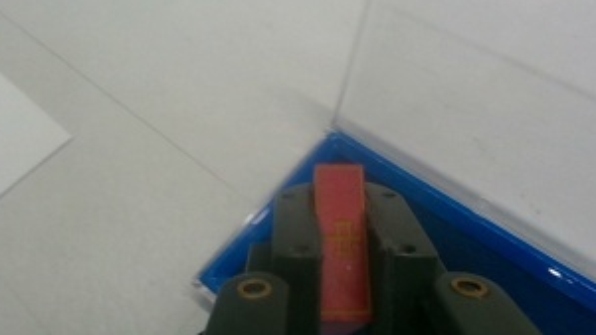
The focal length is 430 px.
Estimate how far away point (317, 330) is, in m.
0.079
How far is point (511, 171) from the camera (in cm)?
18.5
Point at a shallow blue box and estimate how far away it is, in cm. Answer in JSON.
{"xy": [511, 256], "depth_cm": 15.2}
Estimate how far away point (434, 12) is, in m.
0.234
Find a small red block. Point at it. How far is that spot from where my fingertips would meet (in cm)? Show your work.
Where the fingertips would meet: pixel (330, 220), depth ~ 11.2 cm
Small red block: pixel (343, 256), depth ~ 9.0 cm
Forward = object depth - fingertip depth = 9.0 - 11.2 = -2.2 cm
Right of the fingertips ~ 0.1 cm
Down from the fingertips ~ 0.6 cm
Straight-line distance = sqrt(forward**2 + right**2 + down**2) = sqrt((-2.2)**2 + 0.1**2 + 0.6**2) = 2.3 cm
